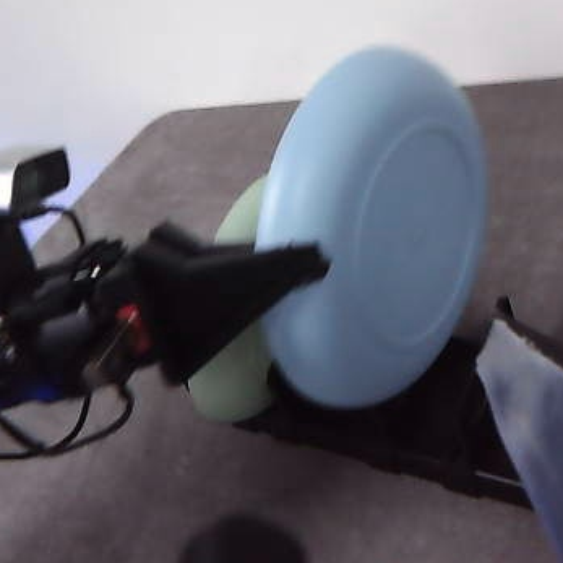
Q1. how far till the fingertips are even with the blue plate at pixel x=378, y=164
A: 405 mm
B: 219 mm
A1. B

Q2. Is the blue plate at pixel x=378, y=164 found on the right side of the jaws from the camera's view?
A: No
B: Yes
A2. B

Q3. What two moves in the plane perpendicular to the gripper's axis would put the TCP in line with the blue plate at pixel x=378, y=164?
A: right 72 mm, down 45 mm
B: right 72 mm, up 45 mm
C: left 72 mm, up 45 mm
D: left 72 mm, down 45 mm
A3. A

